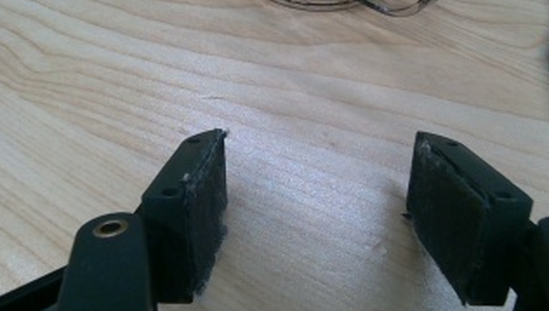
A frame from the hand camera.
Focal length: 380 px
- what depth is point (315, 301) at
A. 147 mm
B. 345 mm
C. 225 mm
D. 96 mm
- D. 96 mm
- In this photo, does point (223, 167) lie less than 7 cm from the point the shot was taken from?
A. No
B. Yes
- A. No
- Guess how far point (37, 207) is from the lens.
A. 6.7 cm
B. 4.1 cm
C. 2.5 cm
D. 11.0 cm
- D. 11.0 cm
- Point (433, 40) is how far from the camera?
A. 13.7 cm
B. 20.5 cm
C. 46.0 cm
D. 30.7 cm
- A. 13.7 cm
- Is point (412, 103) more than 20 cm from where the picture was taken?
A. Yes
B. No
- B. No
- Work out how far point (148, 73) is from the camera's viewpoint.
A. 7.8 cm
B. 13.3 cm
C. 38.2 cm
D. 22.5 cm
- B. 13.3 cm
